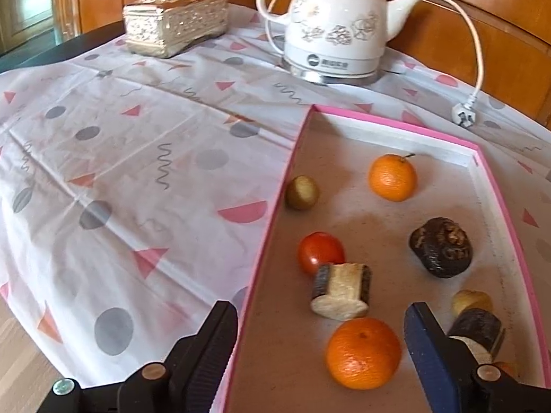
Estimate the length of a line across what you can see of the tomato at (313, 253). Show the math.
Actual size ≈ 2.8 cm
Edges: (298, 260), (340, 242)
Size in pixels = √((340 - 298)² + (260 - 242)²) = 46 px
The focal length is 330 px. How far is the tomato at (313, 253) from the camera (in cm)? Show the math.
Depth = focal length · actual size / size in pixels = 330 · 2.8 / 46 = 20.1 cm
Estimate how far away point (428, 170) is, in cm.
31.0
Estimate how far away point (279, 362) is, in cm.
16.5
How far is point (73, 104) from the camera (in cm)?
32.1
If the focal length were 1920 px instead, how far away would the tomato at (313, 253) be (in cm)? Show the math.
Depth = focal length · actual size / size in pixels = 1920 · 2.8 / 46 = 116.9 cm
